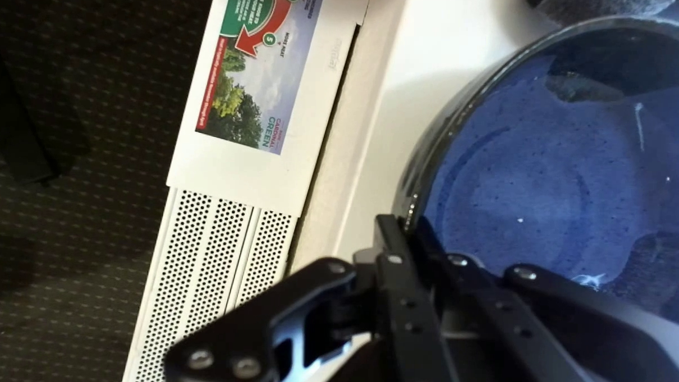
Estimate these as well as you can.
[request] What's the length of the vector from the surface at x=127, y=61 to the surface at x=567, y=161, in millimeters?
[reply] 929 millimeters
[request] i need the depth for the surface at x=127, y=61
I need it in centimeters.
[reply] 88.3 centimeters
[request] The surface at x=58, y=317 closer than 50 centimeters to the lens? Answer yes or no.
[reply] no
